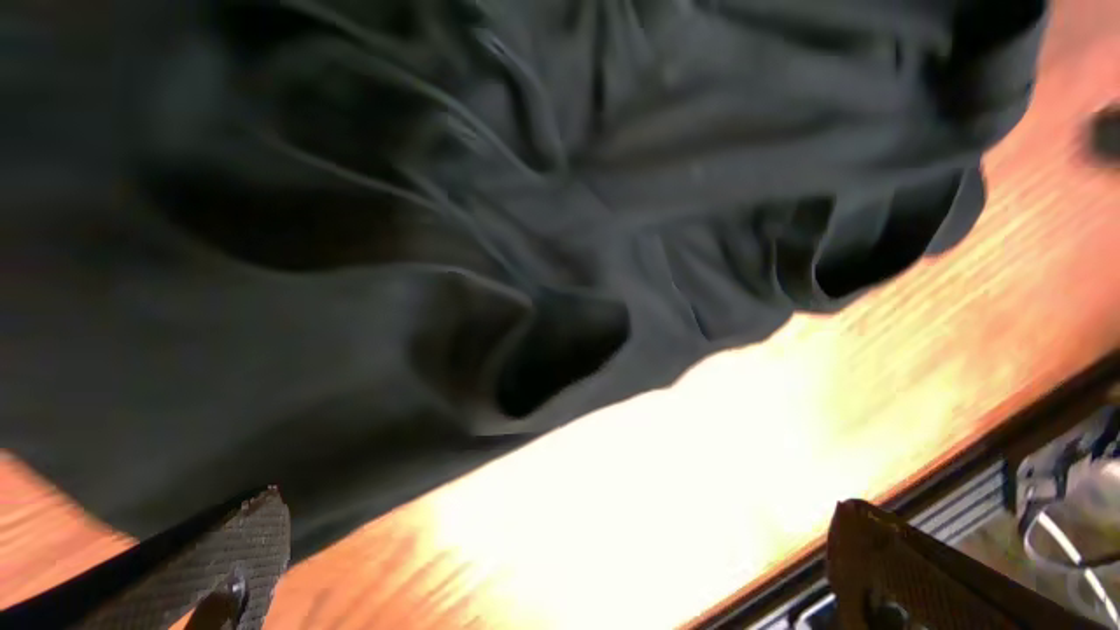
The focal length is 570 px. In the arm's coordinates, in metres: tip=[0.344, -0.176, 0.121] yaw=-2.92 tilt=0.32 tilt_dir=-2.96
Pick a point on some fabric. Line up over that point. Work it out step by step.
Fabric: at (394, 224)
Where the gripper would land: (456, 274)
Offset right in the image ≈ -0.017 m
Offset up in the image ≈ 0.019 m
Image right, in the arm's axes = (cos(yaw), sin(yaw)) = (cos(-2.92), sin(-2.92)) = (-0.976, -0.220)
Image up, in the arm's axes = (-sin(yaw), cos(yaw)) = (0.220, -0.976)
Move = offset right * image right + offset up * image up = -0.017 * (-0.976, -0.220) + 0.019 * (0.220, -0.976) = (0.021, -0.015) m
Goal = tip + move = (0.344, -0.176) + (0.021, -0.015) = (0.365, -0.191) m
Distance to move = sqrt(0.021^2 + (-0.015)^2) = 0.026 m
Lined up to begin with (within 0.02 m)? 0.026 >= 0.02, so no
